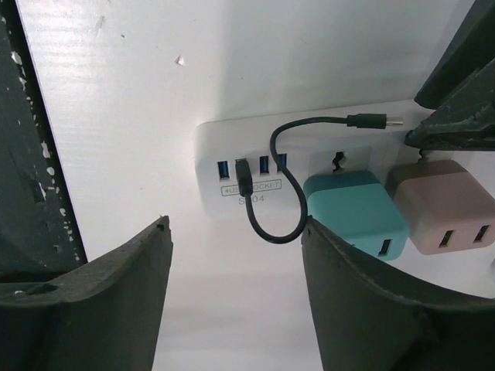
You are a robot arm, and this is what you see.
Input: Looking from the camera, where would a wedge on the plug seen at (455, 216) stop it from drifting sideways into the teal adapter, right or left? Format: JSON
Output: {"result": "left"}
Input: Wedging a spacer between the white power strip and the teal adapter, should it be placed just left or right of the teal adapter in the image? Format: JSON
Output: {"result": "left"}
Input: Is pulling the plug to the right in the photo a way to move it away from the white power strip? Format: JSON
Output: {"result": "yes"}
